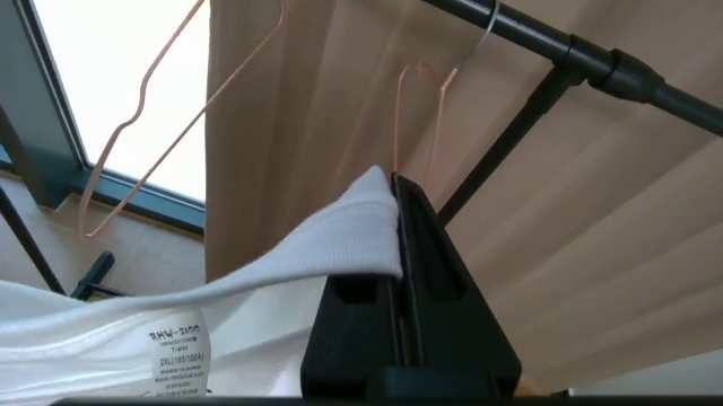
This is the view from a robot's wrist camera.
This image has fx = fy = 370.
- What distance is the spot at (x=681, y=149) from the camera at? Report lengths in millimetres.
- 519 millimetres
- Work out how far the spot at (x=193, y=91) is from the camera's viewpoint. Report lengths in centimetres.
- 105.4 centimetres
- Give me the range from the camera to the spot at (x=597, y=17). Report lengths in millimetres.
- 416 millimetres
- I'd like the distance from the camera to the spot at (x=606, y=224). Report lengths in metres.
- 0.666 metres
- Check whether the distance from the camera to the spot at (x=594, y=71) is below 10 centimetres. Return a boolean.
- false
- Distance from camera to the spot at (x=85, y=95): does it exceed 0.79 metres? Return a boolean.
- true
